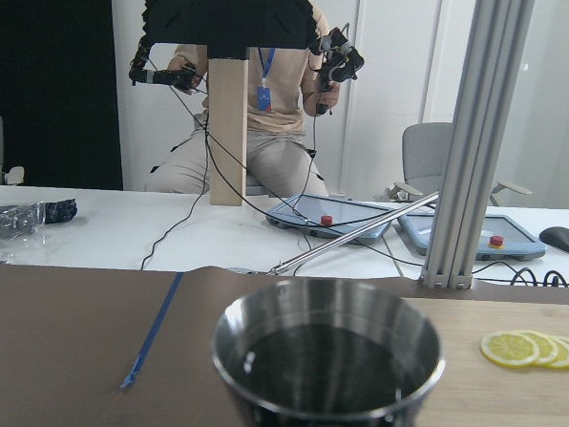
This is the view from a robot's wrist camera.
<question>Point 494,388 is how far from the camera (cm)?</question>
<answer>approx. 44.1 centimeters</answer>
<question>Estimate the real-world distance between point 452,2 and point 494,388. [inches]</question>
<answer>approx. 92.4 inches</answer>
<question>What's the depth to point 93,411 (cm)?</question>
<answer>approx. 41.0 centimeters</answer>
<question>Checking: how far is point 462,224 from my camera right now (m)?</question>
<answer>approx. 0.618 meters</answer>
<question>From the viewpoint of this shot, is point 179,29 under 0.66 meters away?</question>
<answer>no</answer>
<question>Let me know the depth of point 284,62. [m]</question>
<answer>approx. 1.612 meters</answer>
